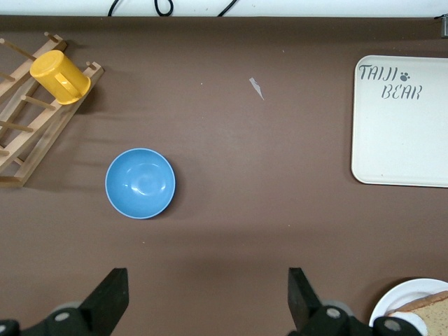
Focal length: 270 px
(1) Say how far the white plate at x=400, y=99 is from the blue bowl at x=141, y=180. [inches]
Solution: 22.0 inches
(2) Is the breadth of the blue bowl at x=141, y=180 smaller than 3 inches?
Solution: no
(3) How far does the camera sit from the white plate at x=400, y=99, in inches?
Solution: 21.9 inches
